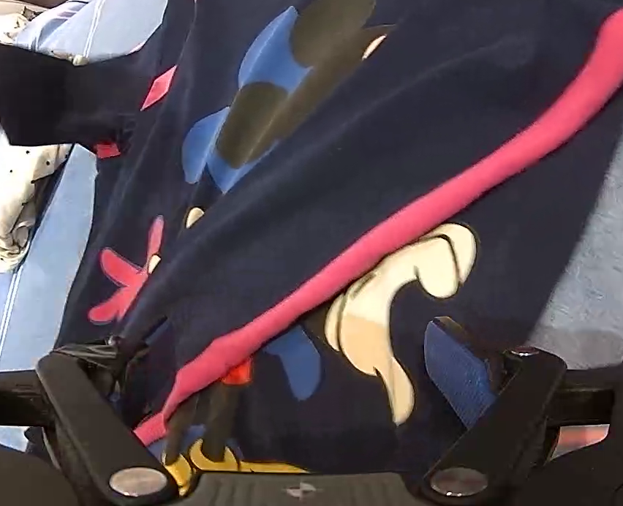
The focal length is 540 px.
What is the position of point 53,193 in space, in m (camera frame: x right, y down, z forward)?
(-0.262, -0.055, 0.510)

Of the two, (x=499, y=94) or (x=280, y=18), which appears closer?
(x=499, y=94)

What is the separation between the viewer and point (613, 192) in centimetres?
15.4

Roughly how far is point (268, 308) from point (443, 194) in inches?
3.36

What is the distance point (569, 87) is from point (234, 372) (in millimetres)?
173

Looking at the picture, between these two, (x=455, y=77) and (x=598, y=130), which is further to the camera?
(x=455, y=77)

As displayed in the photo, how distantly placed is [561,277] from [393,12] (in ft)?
0.518

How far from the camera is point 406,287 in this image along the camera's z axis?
0.635 feet

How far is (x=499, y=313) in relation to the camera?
0.549 ft

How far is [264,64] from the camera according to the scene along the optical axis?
29.8cm

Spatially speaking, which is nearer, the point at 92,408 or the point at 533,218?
the point at 92,408

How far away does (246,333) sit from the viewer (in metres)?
0.226

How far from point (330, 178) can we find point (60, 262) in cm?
31.3

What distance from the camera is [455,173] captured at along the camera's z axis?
191mm

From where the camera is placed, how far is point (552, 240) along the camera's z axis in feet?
0.534

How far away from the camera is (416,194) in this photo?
7.88 inches

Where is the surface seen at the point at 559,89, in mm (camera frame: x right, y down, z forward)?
(87, -55, 170)

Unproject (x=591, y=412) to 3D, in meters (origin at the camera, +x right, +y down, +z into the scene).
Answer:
(0.047, 0.028, 0.082)

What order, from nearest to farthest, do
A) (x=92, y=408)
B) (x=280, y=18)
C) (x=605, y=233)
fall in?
(x=92, y=408), (x=605, y=233), (x=280, y=18)

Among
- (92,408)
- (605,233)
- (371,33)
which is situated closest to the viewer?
(92,408)

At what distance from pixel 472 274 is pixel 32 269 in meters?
0.449

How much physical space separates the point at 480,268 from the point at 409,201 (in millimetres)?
40

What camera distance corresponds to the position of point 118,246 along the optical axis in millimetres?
341
